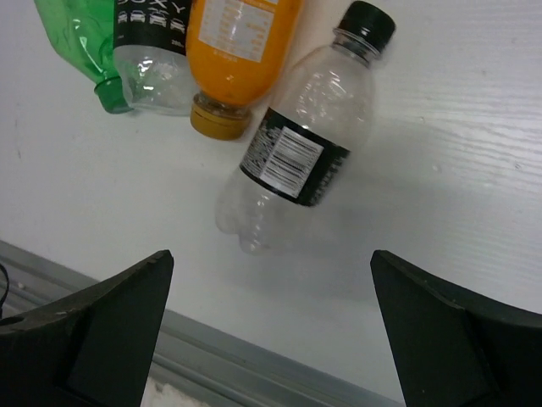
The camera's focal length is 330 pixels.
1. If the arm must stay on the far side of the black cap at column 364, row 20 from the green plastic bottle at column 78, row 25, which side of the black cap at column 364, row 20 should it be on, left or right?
Right.
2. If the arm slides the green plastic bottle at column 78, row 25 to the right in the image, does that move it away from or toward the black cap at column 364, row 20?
Toward.
